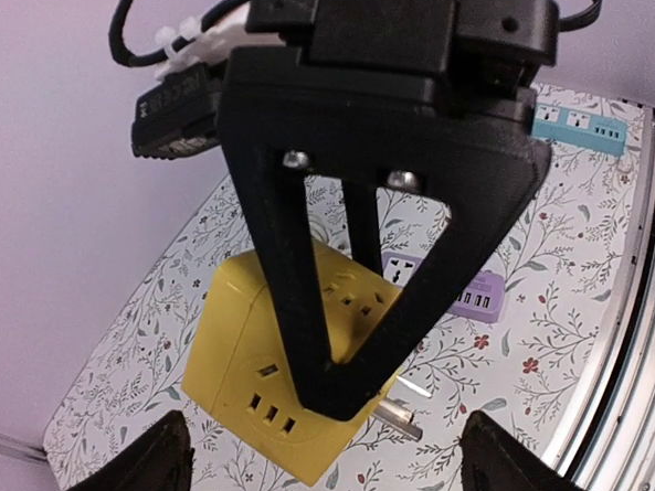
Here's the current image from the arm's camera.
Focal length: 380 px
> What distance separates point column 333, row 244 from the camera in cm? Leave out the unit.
55
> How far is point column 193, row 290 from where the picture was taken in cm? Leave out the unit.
61
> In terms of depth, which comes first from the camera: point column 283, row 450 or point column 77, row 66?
point column 283, row 450
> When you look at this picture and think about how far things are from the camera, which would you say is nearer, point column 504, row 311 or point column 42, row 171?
point column 504, row 311
